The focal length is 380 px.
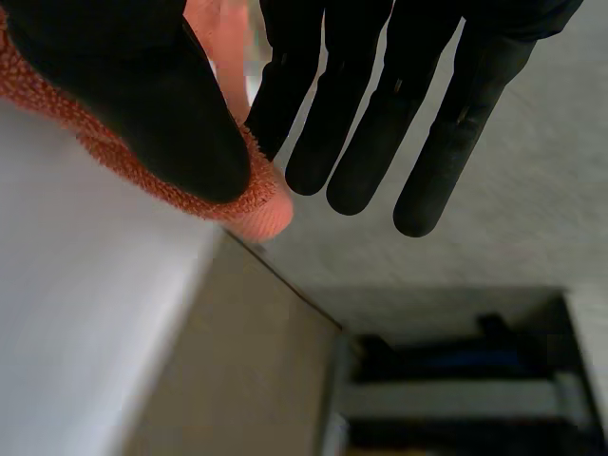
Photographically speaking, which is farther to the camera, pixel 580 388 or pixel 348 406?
pixel 348 406

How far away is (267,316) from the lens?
112.6 centimetres

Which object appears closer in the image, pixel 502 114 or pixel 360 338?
pixel 502 114

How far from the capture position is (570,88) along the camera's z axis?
2.103 feet

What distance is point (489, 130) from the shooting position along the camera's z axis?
0.733m

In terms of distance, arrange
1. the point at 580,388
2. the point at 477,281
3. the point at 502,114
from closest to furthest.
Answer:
the point at 502,114 < the point at 580,388 < the point at 477,281

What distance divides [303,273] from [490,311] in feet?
1.990

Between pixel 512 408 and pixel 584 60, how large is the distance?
801mm

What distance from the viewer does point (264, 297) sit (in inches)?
44.41

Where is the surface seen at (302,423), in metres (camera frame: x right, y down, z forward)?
(0.006, 0.649, 1.219)

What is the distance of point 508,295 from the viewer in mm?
1097

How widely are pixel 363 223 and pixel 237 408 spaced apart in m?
0.591

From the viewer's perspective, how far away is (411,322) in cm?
133.6

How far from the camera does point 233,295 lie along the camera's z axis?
1017 millimetres

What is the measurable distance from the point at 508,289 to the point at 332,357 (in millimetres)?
677

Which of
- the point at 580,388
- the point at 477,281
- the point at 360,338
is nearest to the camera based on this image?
the point at 580,388

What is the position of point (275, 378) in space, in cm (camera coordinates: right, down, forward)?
(-7.7, 46.2, 112.3)

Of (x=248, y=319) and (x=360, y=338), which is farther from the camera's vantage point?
(x=360, y=338)

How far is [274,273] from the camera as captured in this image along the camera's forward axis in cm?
120.1

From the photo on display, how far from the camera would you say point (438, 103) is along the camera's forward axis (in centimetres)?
71.6

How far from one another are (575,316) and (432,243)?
0.440 m

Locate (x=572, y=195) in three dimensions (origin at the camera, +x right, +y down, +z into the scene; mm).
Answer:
(582, -64, 794)

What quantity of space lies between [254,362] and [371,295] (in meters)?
0.454
